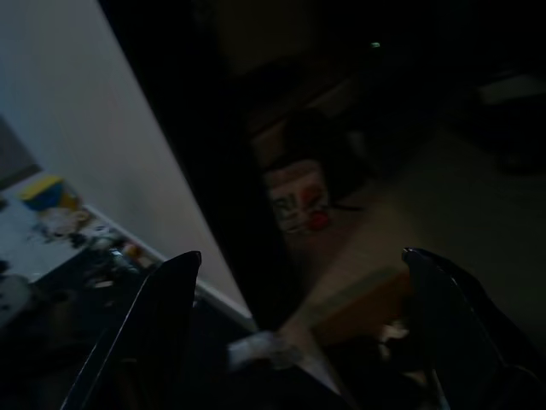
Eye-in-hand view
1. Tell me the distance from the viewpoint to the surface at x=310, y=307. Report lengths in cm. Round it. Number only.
105
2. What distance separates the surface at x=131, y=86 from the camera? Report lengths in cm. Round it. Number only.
67
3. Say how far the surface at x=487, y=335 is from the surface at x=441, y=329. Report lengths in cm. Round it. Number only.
2
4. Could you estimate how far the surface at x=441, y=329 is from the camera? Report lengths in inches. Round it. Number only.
3
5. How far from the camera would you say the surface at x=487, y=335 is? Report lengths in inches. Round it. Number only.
3
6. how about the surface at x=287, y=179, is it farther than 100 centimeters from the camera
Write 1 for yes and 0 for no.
1
